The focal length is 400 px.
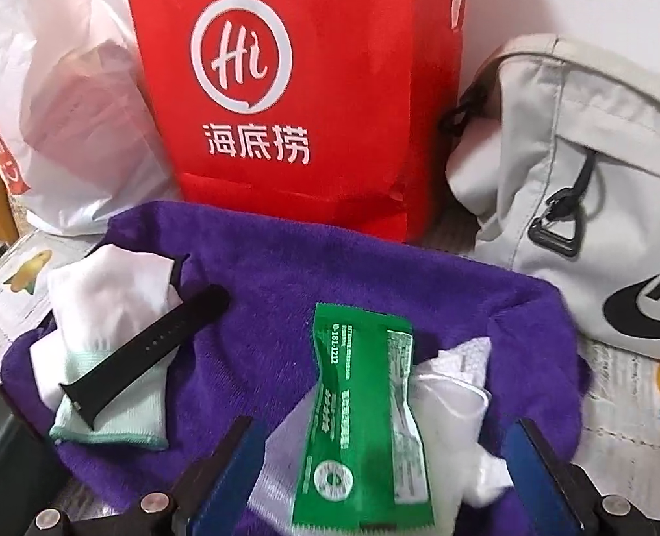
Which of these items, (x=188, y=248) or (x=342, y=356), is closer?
(x=342, y=356)

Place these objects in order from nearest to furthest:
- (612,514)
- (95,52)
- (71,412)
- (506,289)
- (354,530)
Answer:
(612,514), (354,530), (71,412), (506,289), (95,52)

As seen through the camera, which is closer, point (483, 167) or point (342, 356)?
point (342, 356)

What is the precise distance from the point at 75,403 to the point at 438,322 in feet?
0.732

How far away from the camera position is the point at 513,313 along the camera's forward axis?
0.211 metres

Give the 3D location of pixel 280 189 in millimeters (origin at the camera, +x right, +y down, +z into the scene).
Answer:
(-36, -58, 288)

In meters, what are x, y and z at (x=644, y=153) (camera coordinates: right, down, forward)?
(0.161, -0.068, 0.157)

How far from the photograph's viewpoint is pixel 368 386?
176 mm

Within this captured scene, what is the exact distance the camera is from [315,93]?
22.7 centimetres

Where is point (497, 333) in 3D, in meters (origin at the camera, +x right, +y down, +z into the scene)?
(0.094, 0.036, 0.210)

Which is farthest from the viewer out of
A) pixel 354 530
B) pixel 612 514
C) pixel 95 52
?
pixel 95 52

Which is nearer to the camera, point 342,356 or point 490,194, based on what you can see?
point 342,356

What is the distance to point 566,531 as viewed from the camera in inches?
2.22

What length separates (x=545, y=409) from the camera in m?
0.159

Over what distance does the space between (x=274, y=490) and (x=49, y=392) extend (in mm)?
156

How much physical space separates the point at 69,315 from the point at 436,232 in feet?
0.905

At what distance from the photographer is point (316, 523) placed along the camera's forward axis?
0.424 feet

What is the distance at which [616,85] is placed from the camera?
156 mm

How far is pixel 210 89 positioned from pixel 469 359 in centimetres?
24.7

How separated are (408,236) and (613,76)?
173 mm

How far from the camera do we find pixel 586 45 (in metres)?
0.160

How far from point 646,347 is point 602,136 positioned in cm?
13.9

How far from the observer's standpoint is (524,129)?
20.5 cm
